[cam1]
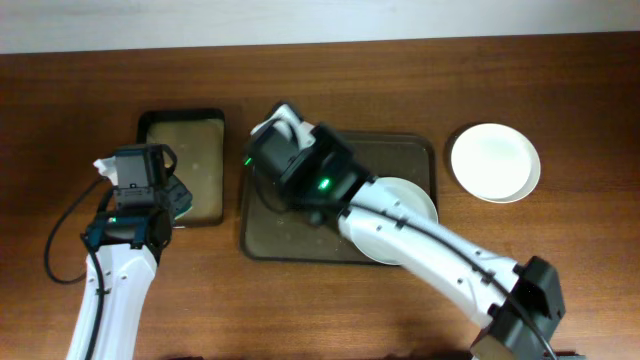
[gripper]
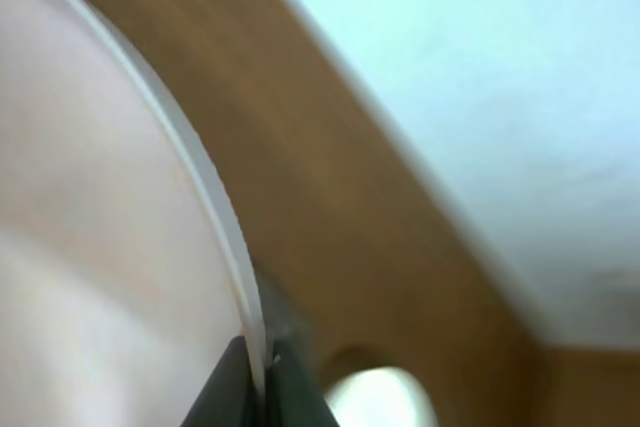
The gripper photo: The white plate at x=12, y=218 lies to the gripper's left.
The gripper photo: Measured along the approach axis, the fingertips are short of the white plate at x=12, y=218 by 1.3 inches.
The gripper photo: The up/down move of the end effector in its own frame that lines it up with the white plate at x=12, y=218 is 0.5 inches up.
